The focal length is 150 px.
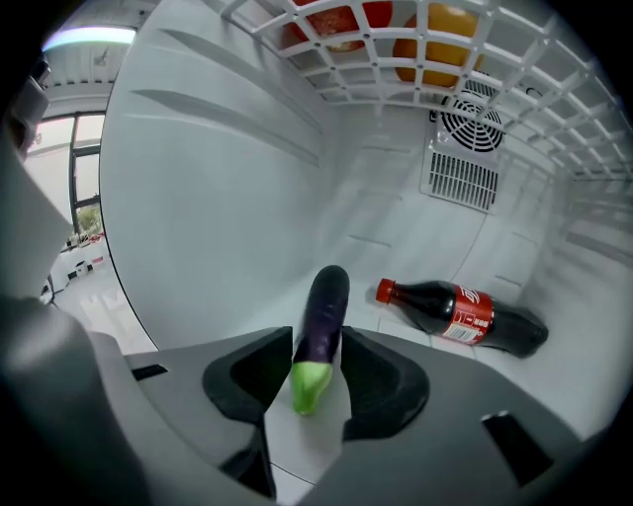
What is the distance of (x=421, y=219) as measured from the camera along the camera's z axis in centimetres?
15.1

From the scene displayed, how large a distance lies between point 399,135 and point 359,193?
87 millimetres

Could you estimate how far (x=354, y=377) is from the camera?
0.077 m

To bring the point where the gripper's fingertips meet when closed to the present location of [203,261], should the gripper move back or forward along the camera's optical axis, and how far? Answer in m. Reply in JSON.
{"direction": "back", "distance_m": 0.028}

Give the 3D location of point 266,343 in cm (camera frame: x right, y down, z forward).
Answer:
(-2.9, 5.2, 7.4)

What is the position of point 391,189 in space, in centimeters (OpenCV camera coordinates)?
(8.7, -7.4, 15.8)

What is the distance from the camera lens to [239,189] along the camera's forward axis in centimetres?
8.8

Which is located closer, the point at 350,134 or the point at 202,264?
the point at 202,264

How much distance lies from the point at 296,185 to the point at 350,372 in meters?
0.162

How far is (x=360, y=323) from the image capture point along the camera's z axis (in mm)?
155

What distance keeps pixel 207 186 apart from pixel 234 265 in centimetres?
5.6

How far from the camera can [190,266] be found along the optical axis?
0.233 feet

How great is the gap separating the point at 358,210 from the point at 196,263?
0.173 m

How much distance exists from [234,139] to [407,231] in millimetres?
188

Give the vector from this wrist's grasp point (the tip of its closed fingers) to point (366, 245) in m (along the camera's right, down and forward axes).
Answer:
(0.070, -0.061, 0.080)

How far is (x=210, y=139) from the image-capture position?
0.196 feet

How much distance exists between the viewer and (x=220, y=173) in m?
0.073

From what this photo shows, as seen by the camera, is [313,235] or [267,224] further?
[313,235]

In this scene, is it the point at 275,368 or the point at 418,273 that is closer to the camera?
the point at 275,368

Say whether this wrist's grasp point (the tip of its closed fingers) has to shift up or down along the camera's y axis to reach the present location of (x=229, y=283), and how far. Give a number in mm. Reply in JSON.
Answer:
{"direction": "up", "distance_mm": 30}

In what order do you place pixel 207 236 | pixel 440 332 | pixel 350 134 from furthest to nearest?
1. pixel 350 134
2. pixel 440 332
3. pixel 207 236

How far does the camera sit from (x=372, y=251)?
0.185 metres

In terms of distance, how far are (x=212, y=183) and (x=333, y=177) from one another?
0.487 ft

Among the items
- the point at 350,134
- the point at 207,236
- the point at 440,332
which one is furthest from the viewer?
the point at 350,134

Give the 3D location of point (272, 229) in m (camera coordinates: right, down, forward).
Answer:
(-0.039, -0.019, 0.127)

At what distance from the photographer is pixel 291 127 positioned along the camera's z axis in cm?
10.8

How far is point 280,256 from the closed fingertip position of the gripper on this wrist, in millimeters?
68
